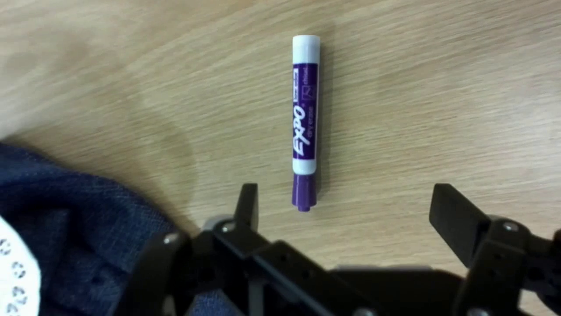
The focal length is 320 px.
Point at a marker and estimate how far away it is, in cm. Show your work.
Pixel: (304, 42)
Endpoints: (306, 35), (306, 211)
Apparent size = 211 - 35 = 176 px
Physical size ≈ 11.9 cm
Depth = focal length · physical size / apparent size = 320 · 11.9 / 176 = 21.6 cm
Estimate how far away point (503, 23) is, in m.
0.20
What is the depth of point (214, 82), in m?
0.24
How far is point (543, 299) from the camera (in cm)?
11.5
